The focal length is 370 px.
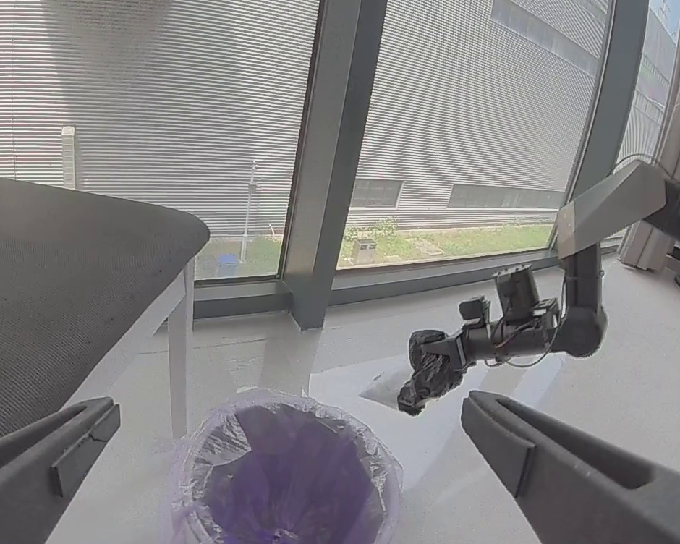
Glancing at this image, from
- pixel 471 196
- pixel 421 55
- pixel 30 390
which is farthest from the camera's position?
pixel 471 196

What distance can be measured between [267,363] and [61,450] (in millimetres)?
749

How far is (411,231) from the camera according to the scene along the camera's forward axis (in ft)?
3.874

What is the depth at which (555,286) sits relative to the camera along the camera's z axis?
1505mm

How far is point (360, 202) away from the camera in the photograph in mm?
1029

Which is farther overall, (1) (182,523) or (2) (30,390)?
(1) (182,523)

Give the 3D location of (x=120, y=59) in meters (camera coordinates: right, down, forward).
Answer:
(-0.418, -0.404, 0.566)

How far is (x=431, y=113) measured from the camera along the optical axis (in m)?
1.002

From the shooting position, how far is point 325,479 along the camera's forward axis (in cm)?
43.7

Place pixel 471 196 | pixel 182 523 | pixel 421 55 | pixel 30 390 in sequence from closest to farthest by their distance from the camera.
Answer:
pixel 30 390
pixel 182 523
pixel 421 55
pixel 471 196

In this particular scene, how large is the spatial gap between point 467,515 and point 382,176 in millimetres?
812

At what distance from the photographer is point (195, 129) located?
2.338 feet

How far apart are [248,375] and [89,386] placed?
558 mm

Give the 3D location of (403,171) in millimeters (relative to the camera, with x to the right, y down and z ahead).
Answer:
(186, -285, 1047)

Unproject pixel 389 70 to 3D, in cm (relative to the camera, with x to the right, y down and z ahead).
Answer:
(13.9, -50.7, 87.1)

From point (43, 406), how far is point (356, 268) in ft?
3.281

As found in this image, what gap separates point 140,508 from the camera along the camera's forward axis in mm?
455

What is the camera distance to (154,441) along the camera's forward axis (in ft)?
1.834

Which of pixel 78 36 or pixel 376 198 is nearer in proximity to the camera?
pixel 78 36

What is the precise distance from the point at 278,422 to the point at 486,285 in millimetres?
1147

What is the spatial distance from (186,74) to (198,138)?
0.461ft

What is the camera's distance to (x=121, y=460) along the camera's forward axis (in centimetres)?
51.1

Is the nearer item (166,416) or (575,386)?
(166,416)
